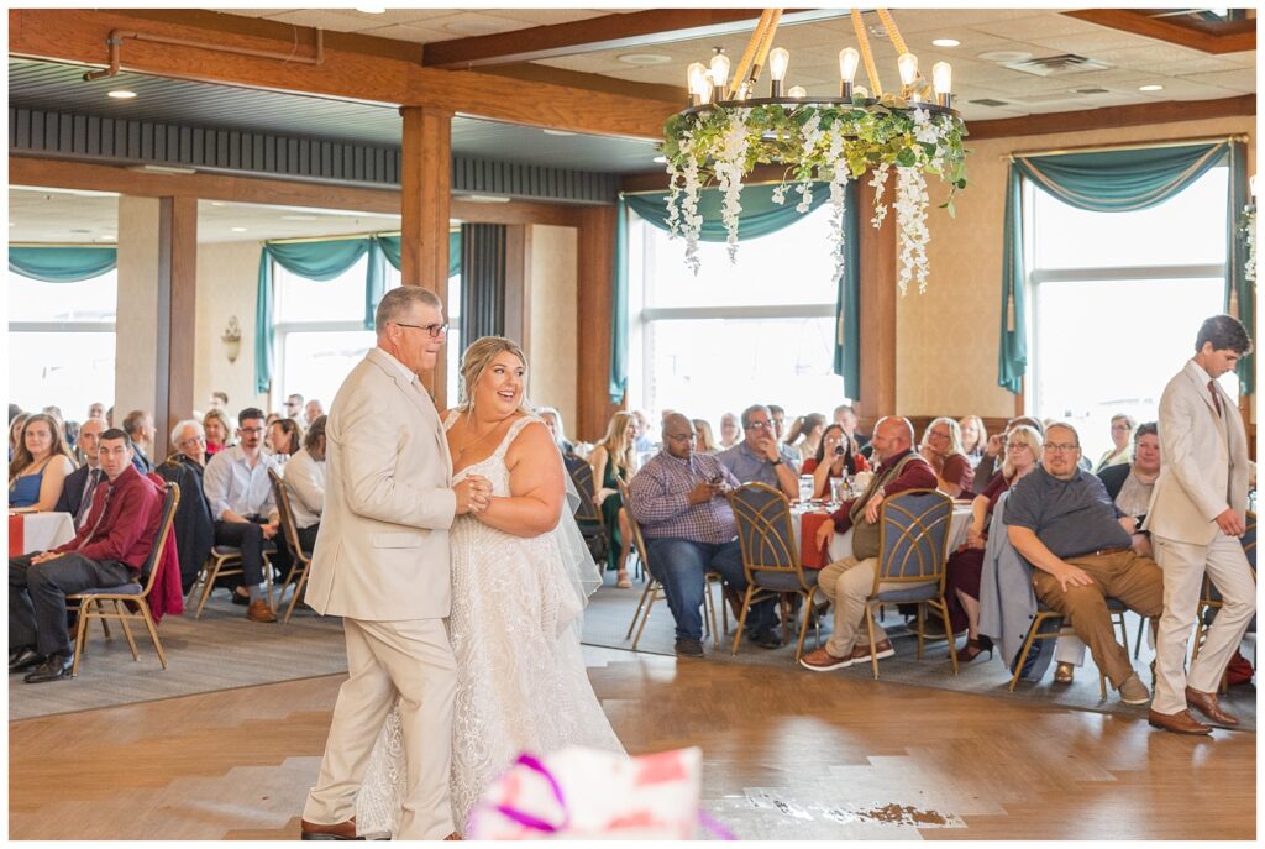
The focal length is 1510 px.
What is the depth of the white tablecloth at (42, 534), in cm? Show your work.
Endpoints: (9, 535), (74, 532)
Physical size: about 34.6 cm
Size in the image = sqrt((74 - 9)^2 + (535 - 532)^2) = 65 px
Depth = focal length * physical size / size in the image = 1510 * 34.6 / 65 = 803.8 cm
